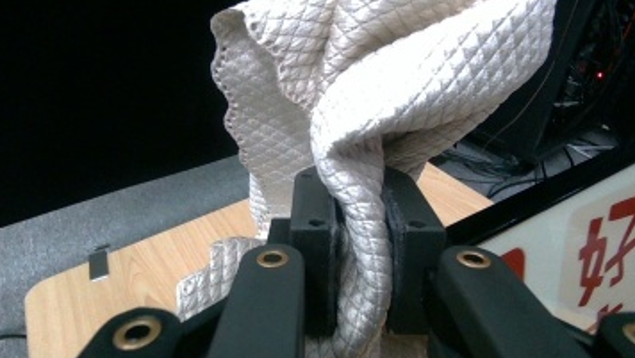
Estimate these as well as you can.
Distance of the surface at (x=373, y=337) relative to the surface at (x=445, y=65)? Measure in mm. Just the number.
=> 58
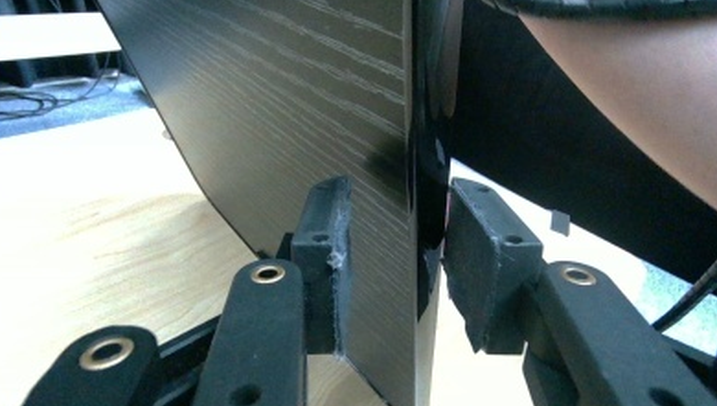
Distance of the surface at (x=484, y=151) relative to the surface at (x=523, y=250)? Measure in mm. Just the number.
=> 1347
